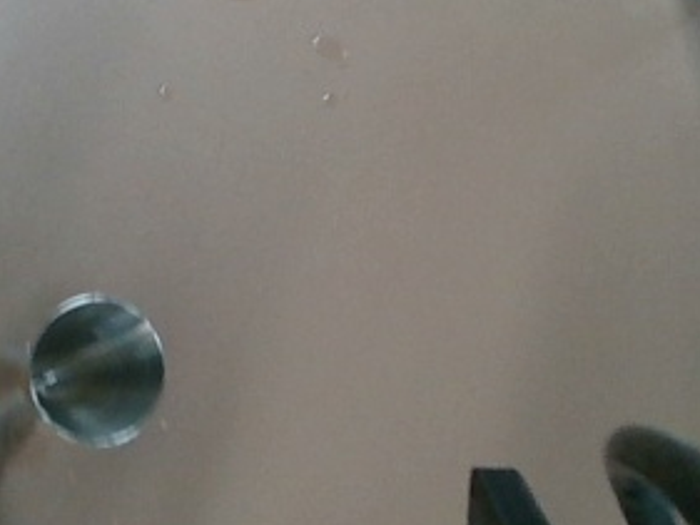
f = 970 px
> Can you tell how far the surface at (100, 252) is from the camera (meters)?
About 0.45 m from the camera.
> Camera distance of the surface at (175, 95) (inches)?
Approximately 19 in.
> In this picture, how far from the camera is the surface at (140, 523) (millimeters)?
Estimated at 439 mm.
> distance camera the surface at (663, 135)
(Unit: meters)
0.72 m, roughly.
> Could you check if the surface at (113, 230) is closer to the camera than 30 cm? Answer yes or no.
No.
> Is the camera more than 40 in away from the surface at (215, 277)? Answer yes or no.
No.
